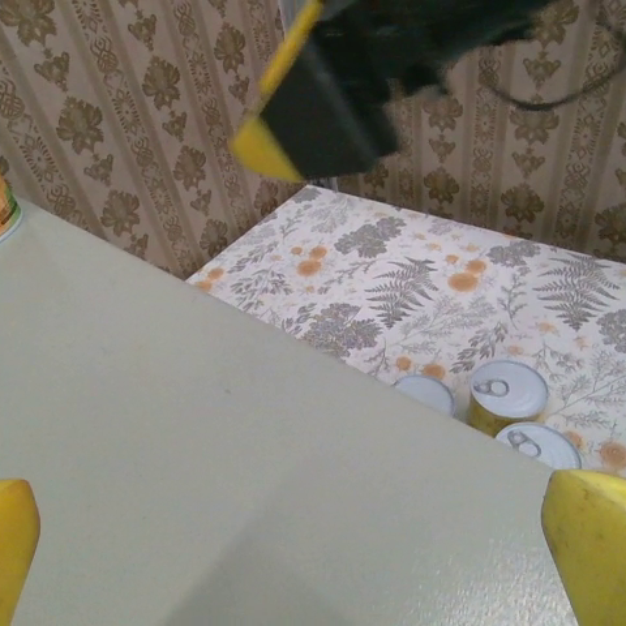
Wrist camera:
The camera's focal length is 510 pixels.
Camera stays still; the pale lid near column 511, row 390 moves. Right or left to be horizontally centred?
left
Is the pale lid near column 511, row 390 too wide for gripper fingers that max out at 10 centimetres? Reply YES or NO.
NO
